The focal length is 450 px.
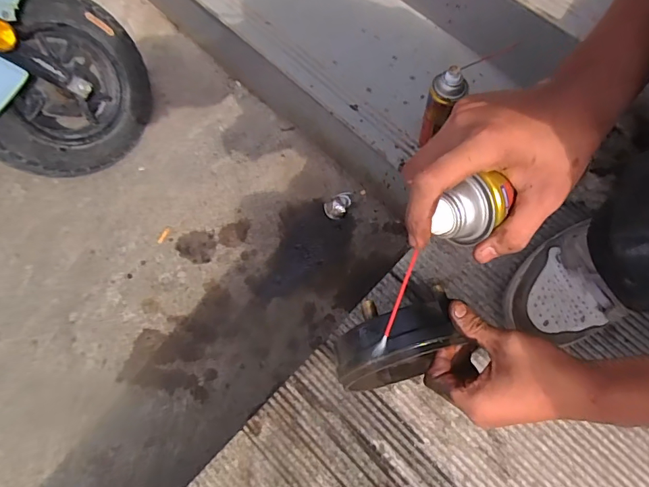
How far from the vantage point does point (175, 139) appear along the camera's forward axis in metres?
1.10

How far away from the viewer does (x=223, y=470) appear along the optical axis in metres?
0.51

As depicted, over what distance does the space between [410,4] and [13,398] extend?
3.600ft

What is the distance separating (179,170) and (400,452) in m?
0.81

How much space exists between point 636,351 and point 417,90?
60.4 cm

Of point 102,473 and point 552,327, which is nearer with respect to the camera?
point 552,327

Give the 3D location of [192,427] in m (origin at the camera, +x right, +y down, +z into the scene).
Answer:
(-0.225, 0.321, 0.832)

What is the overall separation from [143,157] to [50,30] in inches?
11.47

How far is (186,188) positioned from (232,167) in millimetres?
109

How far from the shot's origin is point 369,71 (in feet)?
2.92

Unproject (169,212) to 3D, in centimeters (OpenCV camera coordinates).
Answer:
(-32.4, -6.8, 101.6)

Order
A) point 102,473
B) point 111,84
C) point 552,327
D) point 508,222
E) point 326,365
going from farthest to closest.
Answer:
1. point 111,84
2. point 102,473
3. point 326,365
4. point 552,327
5. point 508,222

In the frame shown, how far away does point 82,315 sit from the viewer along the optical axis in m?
0.94

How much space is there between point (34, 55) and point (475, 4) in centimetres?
78.5

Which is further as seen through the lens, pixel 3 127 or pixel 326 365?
pixel 3 127

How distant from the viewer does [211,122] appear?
3.617ft

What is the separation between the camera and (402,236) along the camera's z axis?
0.94m

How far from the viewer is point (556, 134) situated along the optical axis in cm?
25.3

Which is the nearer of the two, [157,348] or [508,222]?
[508,222]

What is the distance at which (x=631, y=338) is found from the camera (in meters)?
0.46

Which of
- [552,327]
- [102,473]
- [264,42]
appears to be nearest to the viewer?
[552,327]

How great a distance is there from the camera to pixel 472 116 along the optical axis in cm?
26.7

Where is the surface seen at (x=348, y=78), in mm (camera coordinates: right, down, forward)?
(50, -325, 884)
